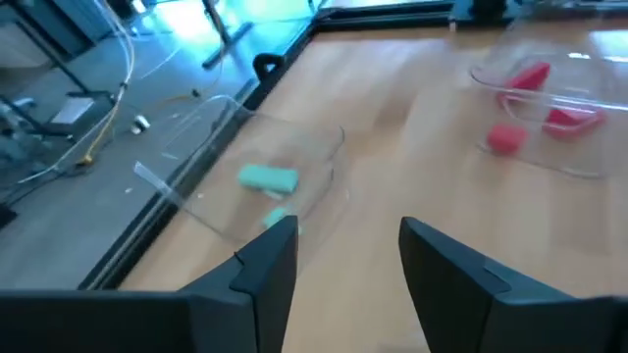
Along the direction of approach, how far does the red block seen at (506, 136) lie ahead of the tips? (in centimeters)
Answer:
Approx. 30 cm.
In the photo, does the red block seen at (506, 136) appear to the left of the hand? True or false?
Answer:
false
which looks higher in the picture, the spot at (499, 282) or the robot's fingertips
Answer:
The robot's fingertips.
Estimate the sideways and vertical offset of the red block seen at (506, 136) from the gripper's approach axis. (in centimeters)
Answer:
Right by 23 cm, down by 3 cm.
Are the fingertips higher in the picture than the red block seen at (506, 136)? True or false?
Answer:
False.
